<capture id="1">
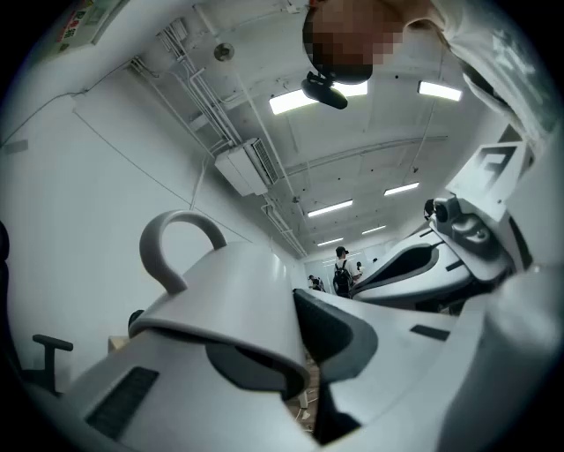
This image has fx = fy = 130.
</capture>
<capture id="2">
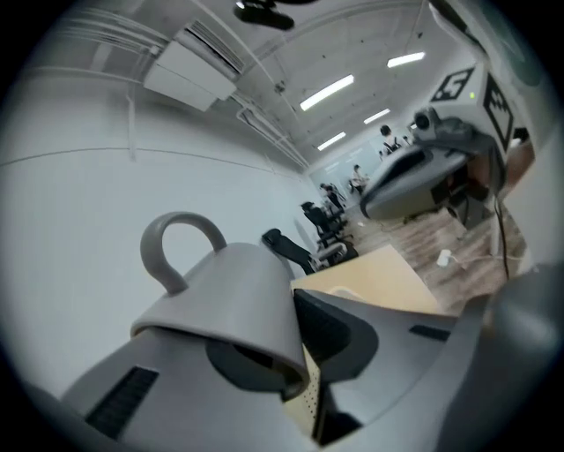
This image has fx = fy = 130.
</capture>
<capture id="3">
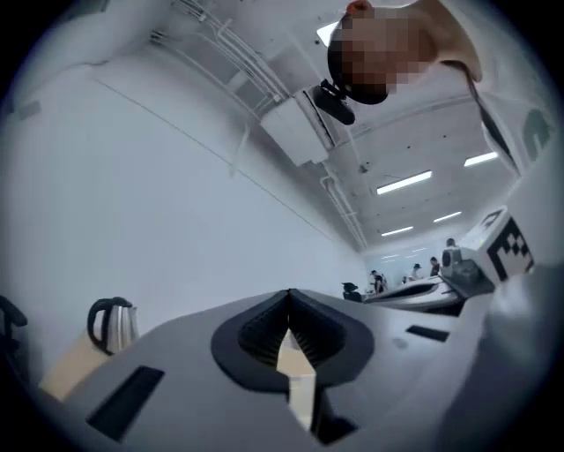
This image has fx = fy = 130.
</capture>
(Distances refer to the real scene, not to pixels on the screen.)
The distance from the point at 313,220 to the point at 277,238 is 1.12 metres.
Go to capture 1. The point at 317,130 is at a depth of 2.10 metres.
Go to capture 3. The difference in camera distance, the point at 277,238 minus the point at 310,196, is -1.16 metres.
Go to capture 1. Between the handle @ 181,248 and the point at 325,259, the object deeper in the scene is the point at 325,259.
